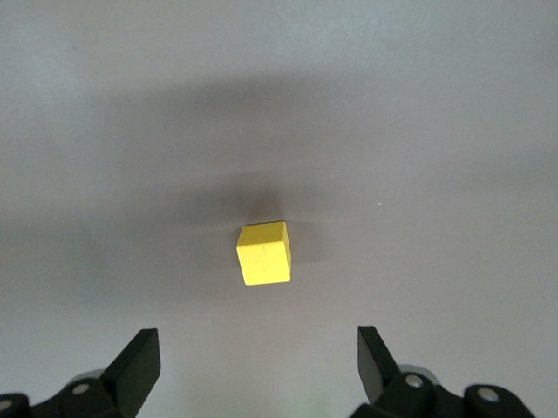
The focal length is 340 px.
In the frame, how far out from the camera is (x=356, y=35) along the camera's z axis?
299 mm

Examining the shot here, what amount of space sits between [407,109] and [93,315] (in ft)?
1.52

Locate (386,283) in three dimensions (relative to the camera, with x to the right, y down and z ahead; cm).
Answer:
(12.7, 8.8, 40.5)

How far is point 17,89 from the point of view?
335 mm

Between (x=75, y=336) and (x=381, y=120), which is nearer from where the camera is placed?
(x=381, y=120)

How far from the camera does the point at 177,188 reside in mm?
370

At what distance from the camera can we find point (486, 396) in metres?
0.09

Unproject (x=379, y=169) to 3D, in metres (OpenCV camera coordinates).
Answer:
(0.102, -0.042, 0.348)

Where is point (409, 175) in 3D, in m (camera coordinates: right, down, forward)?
(0.133, -0.036, 0.349)

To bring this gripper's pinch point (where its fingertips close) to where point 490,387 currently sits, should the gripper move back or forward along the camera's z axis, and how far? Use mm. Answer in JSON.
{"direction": "back", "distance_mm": 66}

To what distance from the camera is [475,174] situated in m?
0.34

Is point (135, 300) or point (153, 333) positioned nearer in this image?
point (153, 333)

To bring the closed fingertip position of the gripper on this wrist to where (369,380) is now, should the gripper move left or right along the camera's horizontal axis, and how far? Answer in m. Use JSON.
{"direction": "right", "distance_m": 0.045}

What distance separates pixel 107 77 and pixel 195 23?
0.336 feet

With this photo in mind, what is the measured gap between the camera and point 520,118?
32.0cm

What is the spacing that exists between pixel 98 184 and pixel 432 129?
14.04 inches

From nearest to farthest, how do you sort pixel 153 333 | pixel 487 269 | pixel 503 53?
1. pixel 153 333
2. pixel 503 53
3. pixel 487 269

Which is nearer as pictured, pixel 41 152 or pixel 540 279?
pixel 41 152

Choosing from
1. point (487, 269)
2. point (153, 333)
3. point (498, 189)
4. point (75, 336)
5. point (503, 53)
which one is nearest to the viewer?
point (153, 333)

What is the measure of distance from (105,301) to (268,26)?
15.26 inches

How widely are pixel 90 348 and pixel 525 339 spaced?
1.936 feet

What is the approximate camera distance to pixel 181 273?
41.6 cm

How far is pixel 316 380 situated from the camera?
0.48 m

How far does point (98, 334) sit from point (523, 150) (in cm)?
56.4

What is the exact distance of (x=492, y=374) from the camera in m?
0.46

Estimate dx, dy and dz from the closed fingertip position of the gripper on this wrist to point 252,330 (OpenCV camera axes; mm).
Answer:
(-28, 100, 284)

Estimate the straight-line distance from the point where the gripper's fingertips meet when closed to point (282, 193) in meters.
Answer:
0.22
